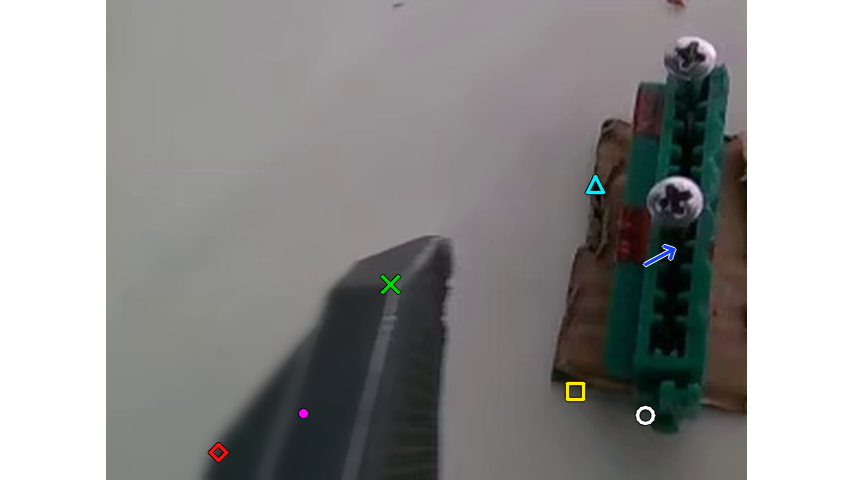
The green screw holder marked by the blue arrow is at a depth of 0.119 m.
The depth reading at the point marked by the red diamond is 0.069 m.
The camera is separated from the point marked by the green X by 0.081 m.
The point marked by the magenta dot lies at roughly 0.069 m from the camera.
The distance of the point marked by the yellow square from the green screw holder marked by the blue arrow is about 0.027 m.
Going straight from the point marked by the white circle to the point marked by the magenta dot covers 0.071 m.
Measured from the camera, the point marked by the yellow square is 0.129 m away.
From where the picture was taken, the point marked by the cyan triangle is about 0.138 m away.
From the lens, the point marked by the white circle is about 0.125 m away.
